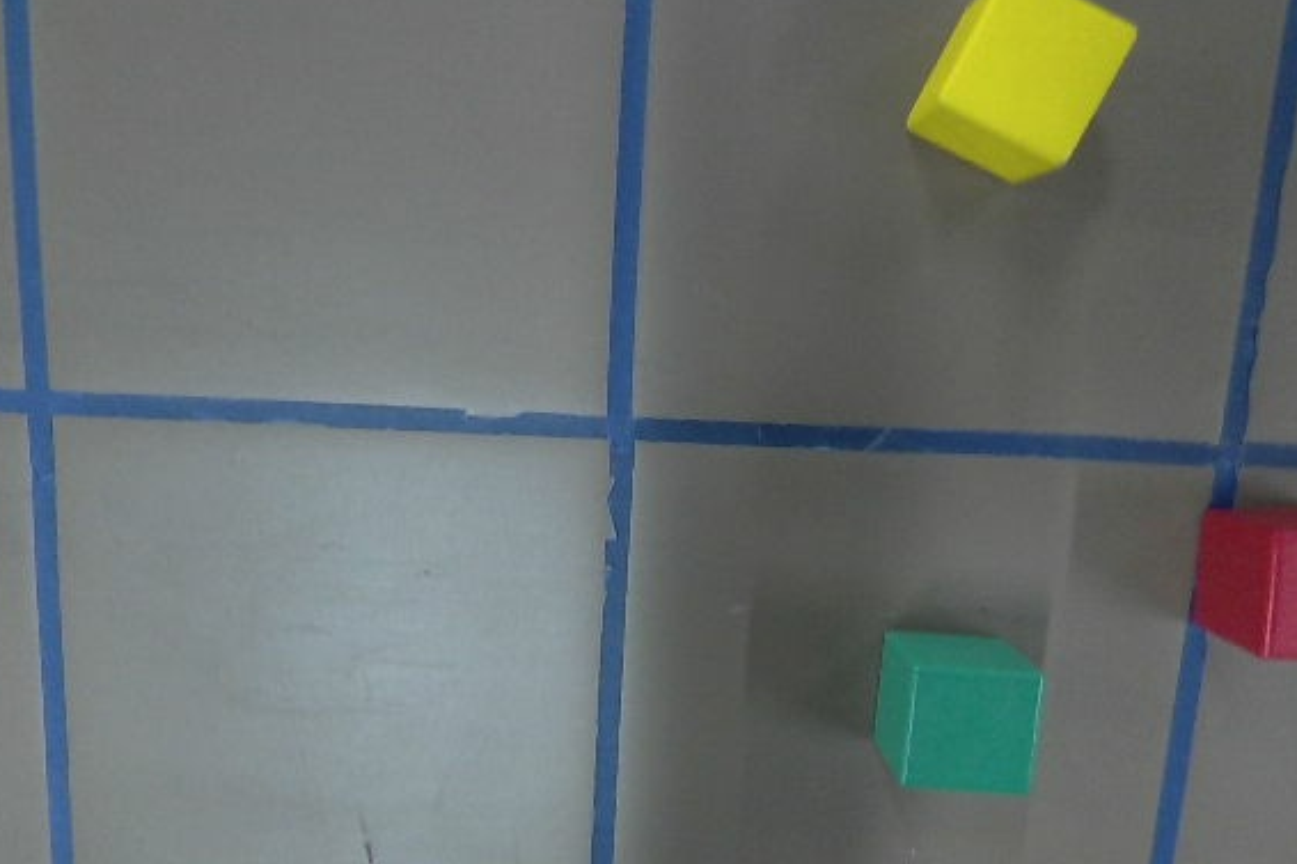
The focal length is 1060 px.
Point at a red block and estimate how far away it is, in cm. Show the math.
Pixel: (1259, 592)
Opposite edges: (1259, 509), (1259, 654)
Apparent size = 654 - 509 = 145 px
True size ≈ 5.4 cm
Distance from the camera = focal length * true size / apparent size = 1060 * 5.4 / 145 = 39.5 cm
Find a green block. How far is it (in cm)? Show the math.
Pixel: (959, 718)
Opposite edges: (879, 705), (1039, 721)
Apparent size = sqrt((1039 - 879)^2 + (721 - 705)^2) = 161 px
True size ≈ 6.1 cm
Distance from the camera = focal length * true size / apparent size = 1060 * 6.1 / 161 = 40.2 cm
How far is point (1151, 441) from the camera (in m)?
0.421
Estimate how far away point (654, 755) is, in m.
0.456
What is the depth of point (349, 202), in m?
0.416
